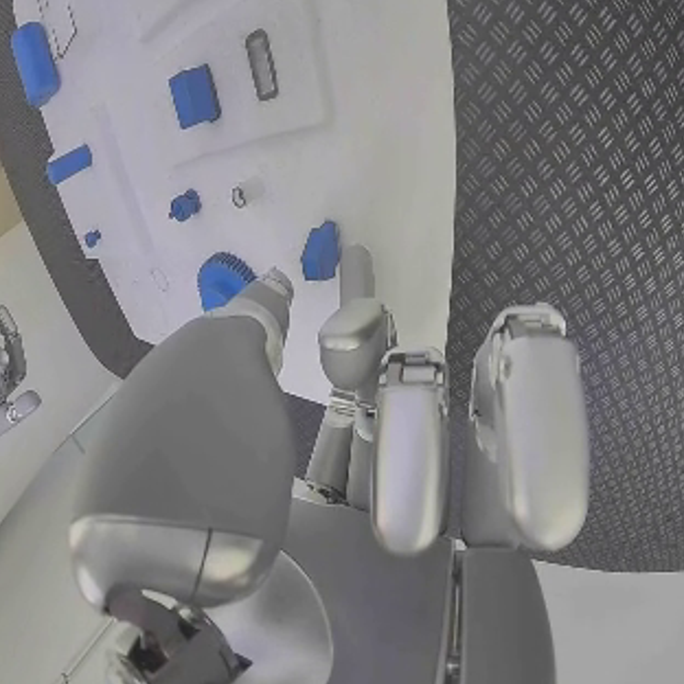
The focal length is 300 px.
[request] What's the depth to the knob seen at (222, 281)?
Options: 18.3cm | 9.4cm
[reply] 18.3cm
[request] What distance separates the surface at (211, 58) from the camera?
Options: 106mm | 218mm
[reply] 106mm
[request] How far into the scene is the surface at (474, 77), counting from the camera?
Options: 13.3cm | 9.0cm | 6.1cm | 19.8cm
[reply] 9.0cm
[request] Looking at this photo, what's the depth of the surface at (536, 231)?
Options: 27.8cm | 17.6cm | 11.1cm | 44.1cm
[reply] 11.1cm
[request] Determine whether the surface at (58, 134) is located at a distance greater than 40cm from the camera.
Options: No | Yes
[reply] No
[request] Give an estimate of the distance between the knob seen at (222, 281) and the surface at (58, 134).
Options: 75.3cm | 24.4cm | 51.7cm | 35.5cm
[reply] 24.4cm
